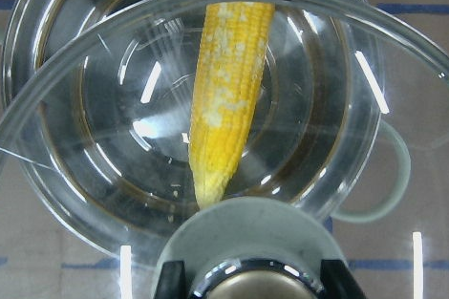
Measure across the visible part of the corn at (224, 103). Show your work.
Actual span ≈ 4.6 cm
Endpoints: (193, 98), (253, 109)
Span in pixels = √((253 − 193)² + (109 − 98)²) = 61 px
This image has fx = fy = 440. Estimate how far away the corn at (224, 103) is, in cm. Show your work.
Distance = focal length × actual span ÷ span in pixels = 440 × 4.6 ÷ 61 = 33.2 cm
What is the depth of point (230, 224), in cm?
15.1
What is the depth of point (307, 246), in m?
0.15
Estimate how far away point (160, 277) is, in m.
0.14
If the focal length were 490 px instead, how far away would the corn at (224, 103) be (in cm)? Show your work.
Distance = focal length × actual span ÷ span in pixels = 490 × 4.6 ÷ 61 = 37.0 cm
